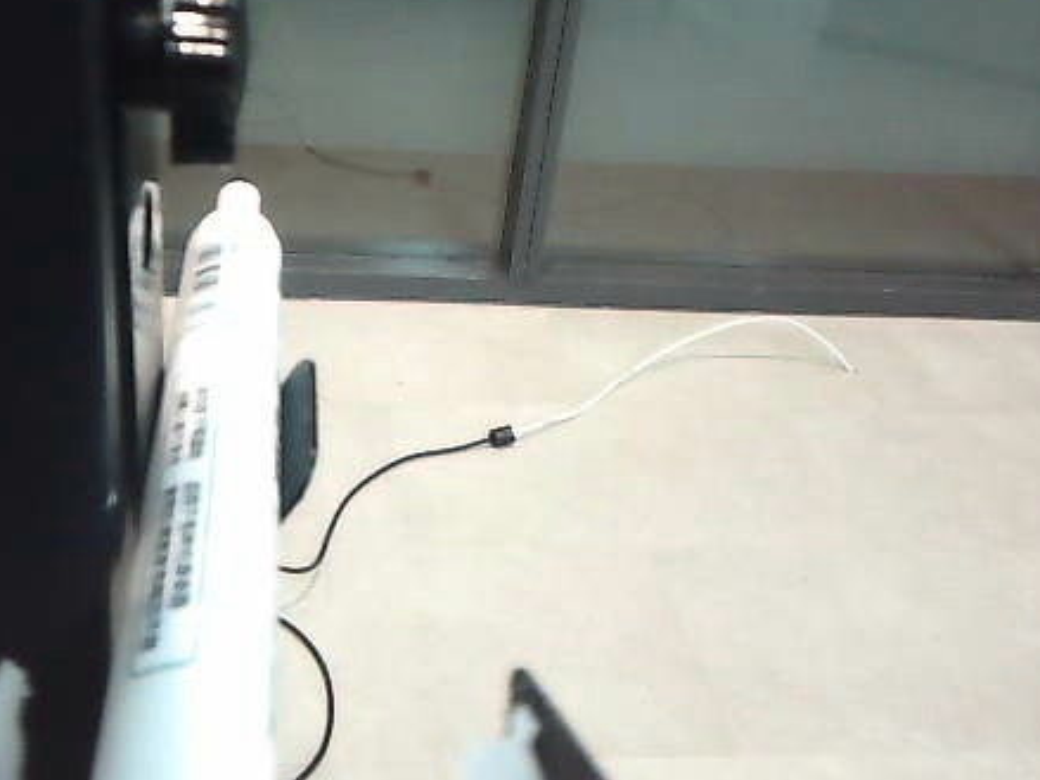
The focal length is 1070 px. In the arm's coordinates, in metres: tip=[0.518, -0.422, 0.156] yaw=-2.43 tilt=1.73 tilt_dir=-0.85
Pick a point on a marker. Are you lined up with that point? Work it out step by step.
Marker: at (202, 506)
Where the gripper would land if lowered straight down: (265, 684)
Gap right in the image ~ -0.008 m
Gap up in the image ~ 0.016 m
Image right, in the arm's axes = (cos(yaw), sin(yaw)) = (cos(-2.43), sin(-2.43)) = (-0.757, -0.653)
Image up, in the arm's axes = (-sin(yaw), cos(yaw)) = (0.653, -0.757)
Move = gap right * image right + gap up * image up = -0.008 * (-0.757, -0.653) + 0.016 * (0.653, -0.757) = (0.017, -0.007) m
New position = tip + move = (0.518, -0.422) + (0.017, -0.007) = (0.535, -0.429) m
Distance to move = sqrt(0.017**2 + (-0.007)**2) = 0.018 m
Lined up (within 0.02 m)? 0.018 < 0.02, so yes
